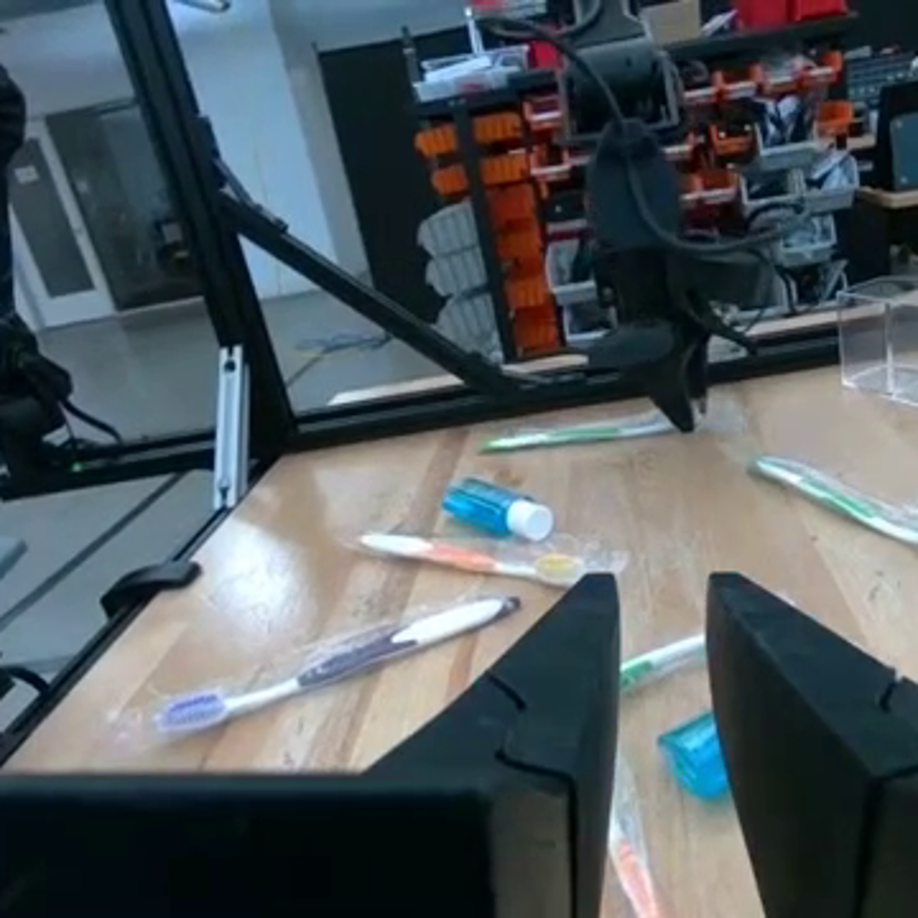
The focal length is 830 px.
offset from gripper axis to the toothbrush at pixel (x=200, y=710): 19.6 centimeters to the left; 19.6 centimeters down
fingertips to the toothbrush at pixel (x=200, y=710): 36.3 centimeters
